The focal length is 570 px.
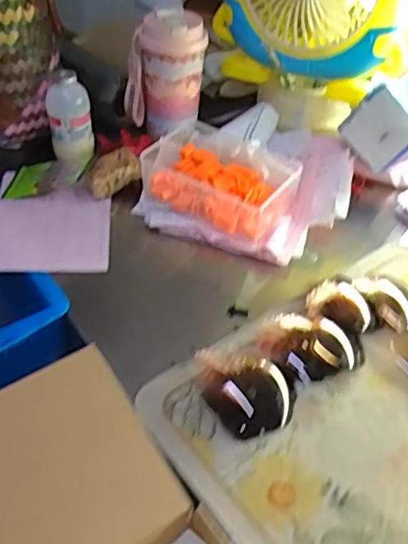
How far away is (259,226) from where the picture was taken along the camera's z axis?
663 millimetres

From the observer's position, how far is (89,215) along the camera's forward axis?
2.275ft

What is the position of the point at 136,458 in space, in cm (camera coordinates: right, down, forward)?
(-5.8, 16.2, 50.4)

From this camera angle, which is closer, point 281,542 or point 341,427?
point 281,542

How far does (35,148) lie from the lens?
2.515 ft

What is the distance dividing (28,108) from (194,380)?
436 millimetres

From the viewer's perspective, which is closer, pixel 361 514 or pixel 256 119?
pixel 361 514

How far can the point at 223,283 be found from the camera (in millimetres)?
694

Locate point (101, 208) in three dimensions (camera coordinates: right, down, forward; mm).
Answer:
(-127, -79, 711)

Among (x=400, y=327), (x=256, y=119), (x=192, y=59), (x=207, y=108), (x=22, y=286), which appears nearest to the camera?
(x=400, y=327)

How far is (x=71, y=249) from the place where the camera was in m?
0.634

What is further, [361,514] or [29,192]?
[29,192]

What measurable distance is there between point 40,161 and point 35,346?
0.301 m

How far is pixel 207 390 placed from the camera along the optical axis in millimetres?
520

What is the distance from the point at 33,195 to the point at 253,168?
0.286 metres

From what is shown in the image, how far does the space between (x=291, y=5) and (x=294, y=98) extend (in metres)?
0.123

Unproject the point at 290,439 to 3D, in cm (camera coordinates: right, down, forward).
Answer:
(7.3, 14.1, 48.5)

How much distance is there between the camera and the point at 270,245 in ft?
2.139

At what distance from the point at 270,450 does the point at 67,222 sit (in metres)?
0.365

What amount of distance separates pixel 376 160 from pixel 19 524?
0.580 meters

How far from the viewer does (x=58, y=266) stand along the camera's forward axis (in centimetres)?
62.4

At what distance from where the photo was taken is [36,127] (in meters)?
0.762

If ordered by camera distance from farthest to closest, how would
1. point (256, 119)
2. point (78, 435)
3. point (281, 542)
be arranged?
point (256, 119) > point (78, 435) > point (281, 542)
